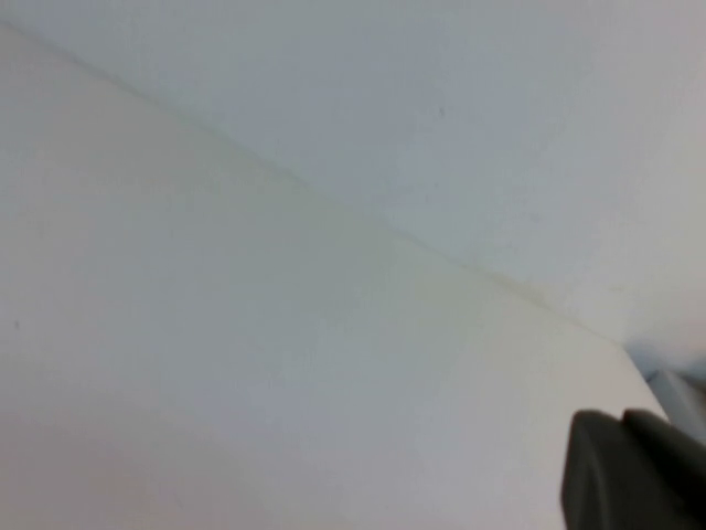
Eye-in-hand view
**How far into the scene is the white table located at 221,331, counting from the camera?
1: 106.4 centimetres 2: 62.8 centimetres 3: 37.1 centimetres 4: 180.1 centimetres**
3

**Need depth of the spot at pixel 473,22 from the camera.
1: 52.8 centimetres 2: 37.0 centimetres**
1

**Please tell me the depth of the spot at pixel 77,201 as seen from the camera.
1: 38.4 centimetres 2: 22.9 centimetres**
1

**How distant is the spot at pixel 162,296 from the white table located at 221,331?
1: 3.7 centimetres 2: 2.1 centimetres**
1

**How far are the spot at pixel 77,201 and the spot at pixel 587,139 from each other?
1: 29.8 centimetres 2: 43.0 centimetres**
2

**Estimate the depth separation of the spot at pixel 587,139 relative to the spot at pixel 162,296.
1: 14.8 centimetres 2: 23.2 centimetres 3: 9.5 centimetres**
2

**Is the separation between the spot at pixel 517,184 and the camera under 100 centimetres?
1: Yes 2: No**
1

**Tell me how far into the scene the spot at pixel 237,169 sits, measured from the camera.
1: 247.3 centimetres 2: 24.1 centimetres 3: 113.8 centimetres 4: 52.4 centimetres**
4

